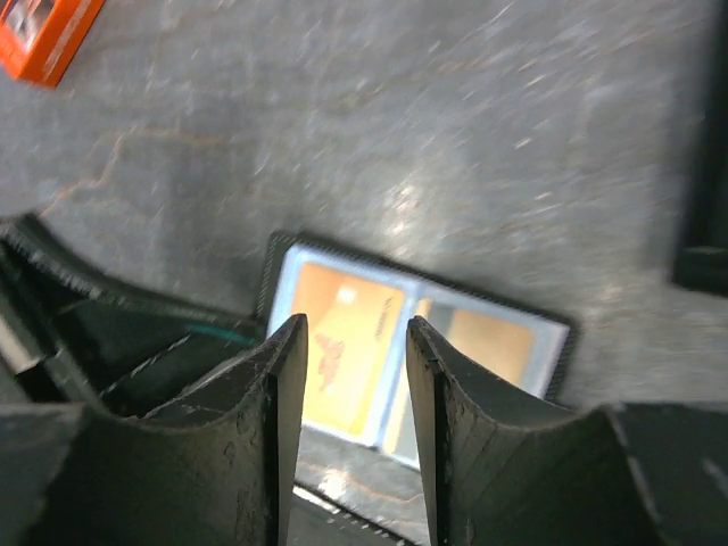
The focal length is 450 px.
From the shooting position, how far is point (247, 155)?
0.839 ft

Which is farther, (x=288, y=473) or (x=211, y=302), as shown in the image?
(x=211, y=302)

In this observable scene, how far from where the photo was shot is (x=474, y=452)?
6.0cm

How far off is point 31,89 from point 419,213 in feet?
0.961

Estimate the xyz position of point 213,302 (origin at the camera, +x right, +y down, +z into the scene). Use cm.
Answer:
(-9.2, 1.7, 27.6)

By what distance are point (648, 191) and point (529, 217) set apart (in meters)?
0.049

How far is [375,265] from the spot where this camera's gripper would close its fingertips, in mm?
77

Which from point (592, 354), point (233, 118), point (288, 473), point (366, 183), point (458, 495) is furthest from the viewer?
point (233, 118)

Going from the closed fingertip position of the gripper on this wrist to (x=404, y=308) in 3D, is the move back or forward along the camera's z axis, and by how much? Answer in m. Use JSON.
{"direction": "forward", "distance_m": 0.074}

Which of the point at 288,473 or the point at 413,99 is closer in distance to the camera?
the point at 288,473

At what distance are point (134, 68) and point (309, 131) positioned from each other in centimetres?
13.1

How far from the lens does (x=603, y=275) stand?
0.199m

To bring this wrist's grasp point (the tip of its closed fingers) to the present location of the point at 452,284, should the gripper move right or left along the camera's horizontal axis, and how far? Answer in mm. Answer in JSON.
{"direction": "right", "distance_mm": 47}

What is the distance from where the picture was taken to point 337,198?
0.785 ft

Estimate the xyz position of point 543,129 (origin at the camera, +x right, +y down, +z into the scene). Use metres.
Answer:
(0.082, -0.066, 0.200)

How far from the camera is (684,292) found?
0.189m

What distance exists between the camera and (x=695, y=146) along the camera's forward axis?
0.181 m

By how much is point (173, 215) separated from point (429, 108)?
0.556 feet

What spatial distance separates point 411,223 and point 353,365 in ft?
0.260

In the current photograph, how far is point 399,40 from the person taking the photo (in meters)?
0.218

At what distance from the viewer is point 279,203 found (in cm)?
25.2

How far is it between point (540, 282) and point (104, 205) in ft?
0.914

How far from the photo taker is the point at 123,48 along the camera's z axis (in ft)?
0.912

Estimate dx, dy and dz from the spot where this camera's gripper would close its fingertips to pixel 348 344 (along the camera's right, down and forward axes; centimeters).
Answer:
(-0.5, 1.8, 8.1)

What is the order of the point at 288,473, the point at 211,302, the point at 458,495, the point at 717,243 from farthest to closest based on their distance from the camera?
the point at 211,302, the point at 717,243, the point at 288,473, the point at 458,495

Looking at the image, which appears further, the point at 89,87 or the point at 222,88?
the point at 89,87

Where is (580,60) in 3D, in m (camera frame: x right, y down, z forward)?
(0.095, -0.093, 0.192)
